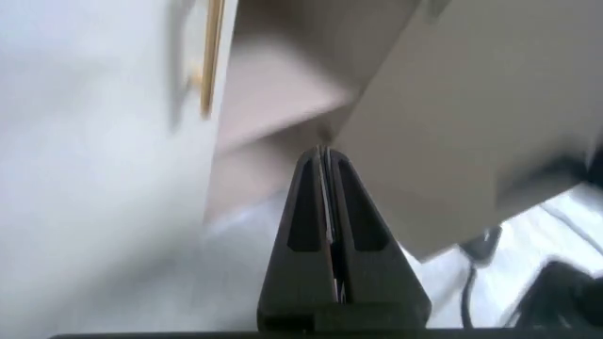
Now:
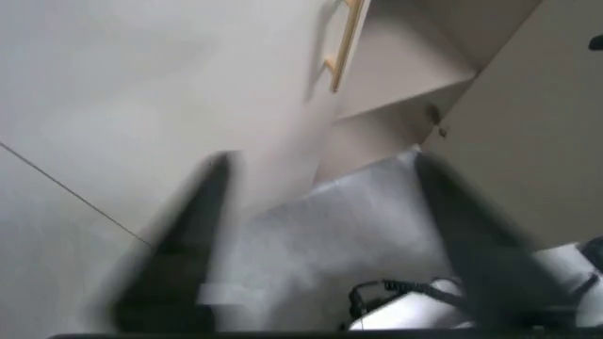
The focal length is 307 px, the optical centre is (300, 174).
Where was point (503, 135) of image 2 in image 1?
[392, 150]
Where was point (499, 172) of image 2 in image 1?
[393, 187]
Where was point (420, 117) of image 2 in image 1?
[314, 138]
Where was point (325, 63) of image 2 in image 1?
[189, 78]
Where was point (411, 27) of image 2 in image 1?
[293, 48]
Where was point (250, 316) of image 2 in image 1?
out of view
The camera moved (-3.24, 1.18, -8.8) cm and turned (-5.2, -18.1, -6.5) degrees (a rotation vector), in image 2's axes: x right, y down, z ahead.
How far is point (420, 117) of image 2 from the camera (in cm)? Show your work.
Match in image 1: (314, 138)
Lens distortion: small
Corrected for the turn = (314, 138) rotated by (5.2, 18.1, 6.5) degrees = (423, 113)
Parallax in y = 113 - 117 = -4 px, too small to triangulate
Depth by eye ≈ 90.3 cm
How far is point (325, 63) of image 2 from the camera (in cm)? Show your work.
Match in image 1: (189, 78)
Lens distortion: small
Corrected for the turn = (189, 78) rotated by (5.2, 18.1, 6.5) degrees = (301, 46)
Parallax in x = 301 - 325 = -24 px
Pixels from centre = 301 - 300 = 1 px
Depth = (focal length · move right - pixels from centre · move ahead) / parallax = (307 · (-3.24) - 1 · (-8.8)) / (-24) = (-994.68 - (-8.8)) / (-24) = -985.88 / (-24) = 41.1 cm
